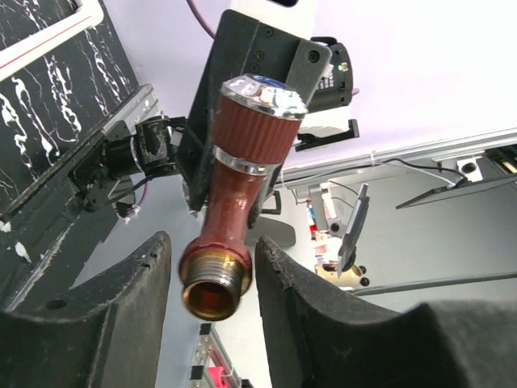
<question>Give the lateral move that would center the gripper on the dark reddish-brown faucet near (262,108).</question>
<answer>2.0 cm right</answer>
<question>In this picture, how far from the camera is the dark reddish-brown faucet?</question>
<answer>13.4 cm</answer>
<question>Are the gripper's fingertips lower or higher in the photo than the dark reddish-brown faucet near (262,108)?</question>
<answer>lower</answer>
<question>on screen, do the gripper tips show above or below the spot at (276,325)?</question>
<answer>above</answer>
